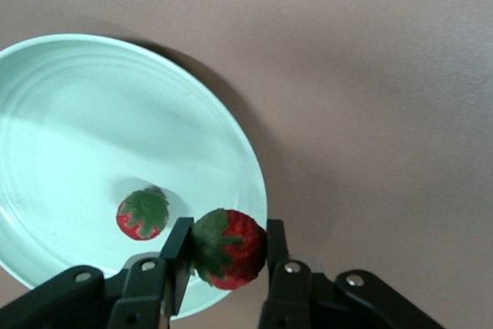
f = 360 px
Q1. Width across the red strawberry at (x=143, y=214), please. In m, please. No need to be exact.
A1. 0.03 metres

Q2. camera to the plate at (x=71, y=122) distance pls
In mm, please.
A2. 224 millimetres

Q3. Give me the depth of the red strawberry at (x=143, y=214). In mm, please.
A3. 211 millimetres

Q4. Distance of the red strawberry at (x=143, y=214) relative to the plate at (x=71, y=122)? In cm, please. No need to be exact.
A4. 7 centimetres

